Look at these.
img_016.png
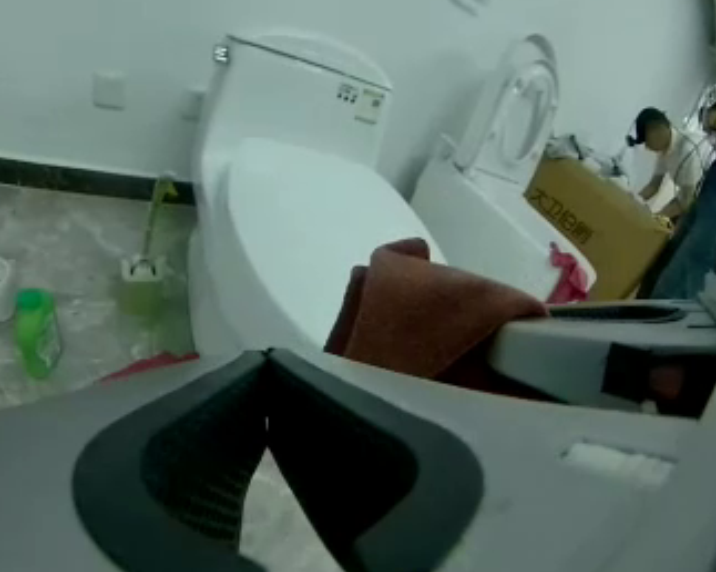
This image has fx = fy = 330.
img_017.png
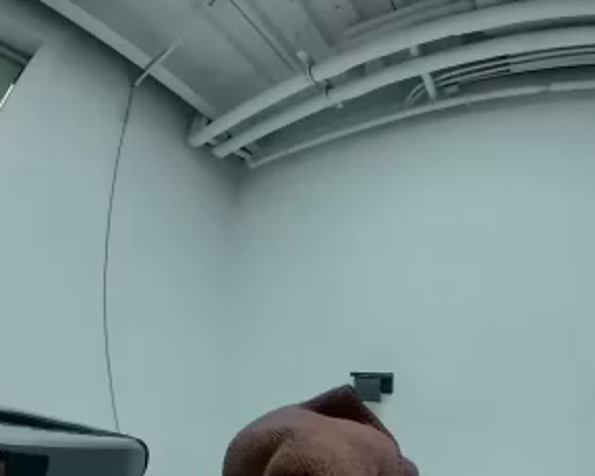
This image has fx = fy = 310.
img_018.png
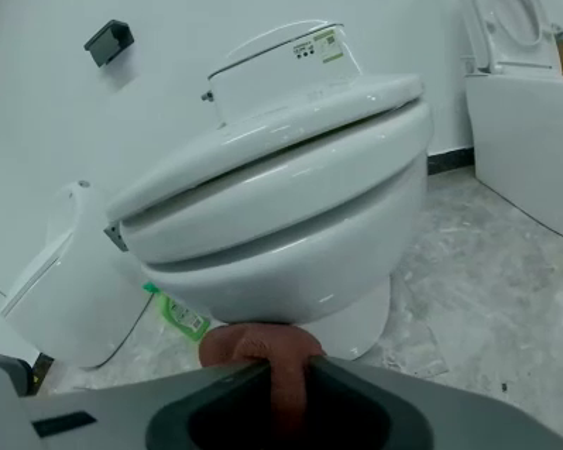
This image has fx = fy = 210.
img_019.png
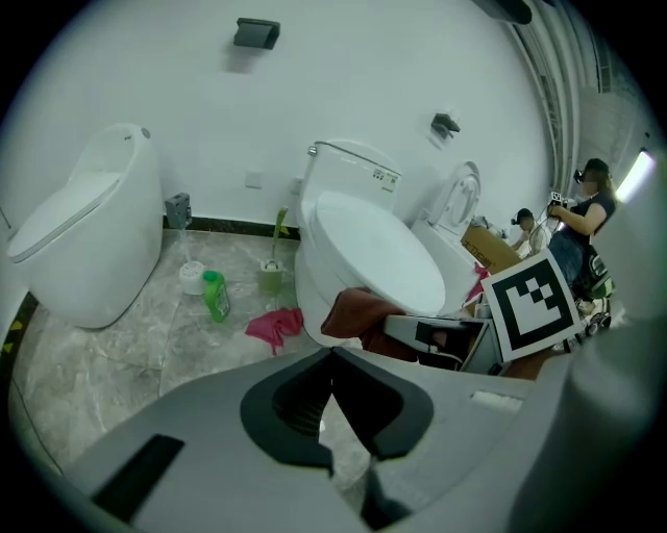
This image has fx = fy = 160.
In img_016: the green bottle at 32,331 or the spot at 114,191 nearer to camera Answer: The green bottle at 32,331.
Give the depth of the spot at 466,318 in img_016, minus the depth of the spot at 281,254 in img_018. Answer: 69 mm.
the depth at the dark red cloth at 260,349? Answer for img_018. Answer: 95 mm.
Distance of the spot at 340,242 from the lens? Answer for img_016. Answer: 440 mm.
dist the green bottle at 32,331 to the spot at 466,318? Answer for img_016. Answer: 591 mm.
